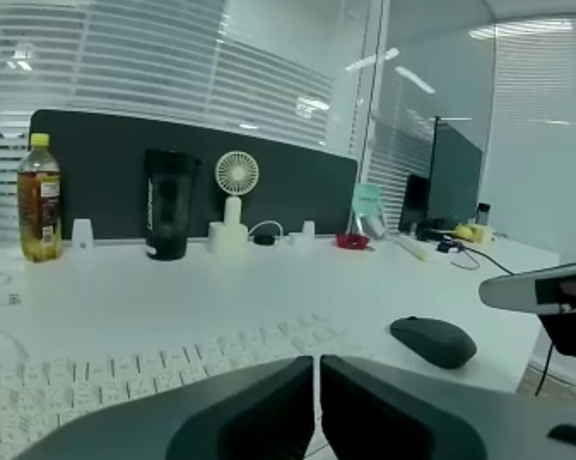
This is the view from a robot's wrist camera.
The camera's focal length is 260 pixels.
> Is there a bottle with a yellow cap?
Yes, on the left.
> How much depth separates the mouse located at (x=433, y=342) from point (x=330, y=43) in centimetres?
45.5cm
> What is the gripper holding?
Nothing
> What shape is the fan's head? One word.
Round
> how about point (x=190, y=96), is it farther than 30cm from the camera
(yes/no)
yes
